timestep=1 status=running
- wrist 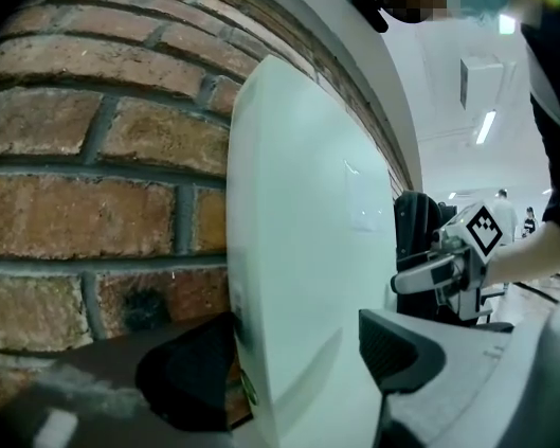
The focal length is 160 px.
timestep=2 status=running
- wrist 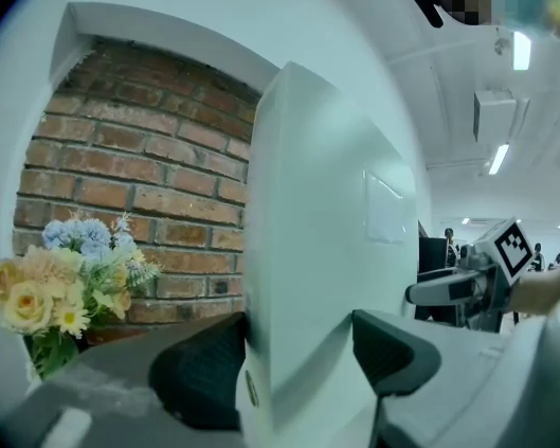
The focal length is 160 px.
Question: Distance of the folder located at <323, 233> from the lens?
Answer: approximately 7.4 cm

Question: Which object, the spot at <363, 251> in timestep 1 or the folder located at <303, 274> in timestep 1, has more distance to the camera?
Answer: the spot at <363, 251> in timestep 1

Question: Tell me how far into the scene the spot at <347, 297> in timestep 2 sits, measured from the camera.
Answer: approximately 8.0 cm

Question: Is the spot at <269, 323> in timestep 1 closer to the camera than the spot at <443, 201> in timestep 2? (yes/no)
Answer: yes

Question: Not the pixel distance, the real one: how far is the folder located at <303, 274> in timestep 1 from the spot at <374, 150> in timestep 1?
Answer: approximately 18.9 cm

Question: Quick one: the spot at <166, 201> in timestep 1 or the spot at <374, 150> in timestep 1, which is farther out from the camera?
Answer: the spot at <374, 150> in timestep 1

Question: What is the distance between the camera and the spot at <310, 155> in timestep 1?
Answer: approximately 10.7 cm

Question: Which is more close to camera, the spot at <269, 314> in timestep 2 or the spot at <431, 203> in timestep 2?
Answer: the spot at <269, 314> in timestep 2

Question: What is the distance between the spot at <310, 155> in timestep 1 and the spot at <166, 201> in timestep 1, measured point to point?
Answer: approximately 10.1 cm

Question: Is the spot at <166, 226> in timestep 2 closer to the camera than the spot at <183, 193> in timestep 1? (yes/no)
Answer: no

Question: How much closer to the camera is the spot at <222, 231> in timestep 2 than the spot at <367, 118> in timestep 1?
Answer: 6.8 cm

